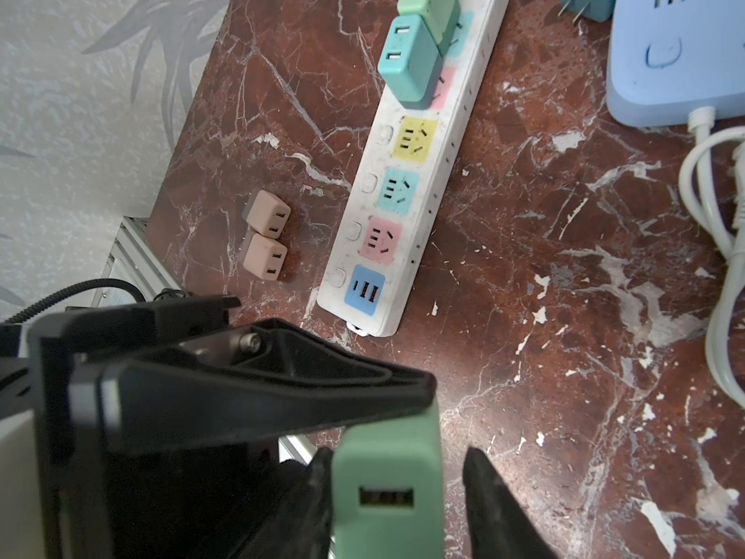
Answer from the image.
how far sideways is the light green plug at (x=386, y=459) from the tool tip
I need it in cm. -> For the light green plug at (x=386, y=459): 0.1 centimetres left.
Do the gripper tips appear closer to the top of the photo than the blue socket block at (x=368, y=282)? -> No.
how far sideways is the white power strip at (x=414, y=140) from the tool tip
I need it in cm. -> For the white power strip: 2.0 centimetres right.
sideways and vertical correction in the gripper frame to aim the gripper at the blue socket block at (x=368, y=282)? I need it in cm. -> The in-plane displacement from the gripper axis to the blue socket block at (x=368, y=282) amounts to 2.0 centimetres left and 3.6 centimetres down.
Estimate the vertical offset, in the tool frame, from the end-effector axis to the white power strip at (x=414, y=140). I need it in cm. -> The TCP, moving up or down in the end effector's frame to center on the white power strip at (x=414, y=140), needs to go 6.7 centimetres up.
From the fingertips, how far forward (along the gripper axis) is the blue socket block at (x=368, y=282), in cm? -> The blue socket block at (x=368, y=282): 18.2 centimetres.
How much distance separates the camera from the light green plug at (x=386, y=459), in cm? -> 7.6 centimetres.
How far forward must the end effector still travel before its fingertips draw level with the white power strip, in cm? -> That'd be 22.5 centimetres.
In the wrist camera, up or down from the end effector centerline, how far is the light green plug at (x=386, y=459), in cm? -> Around 1.8 centimetres up, I think.
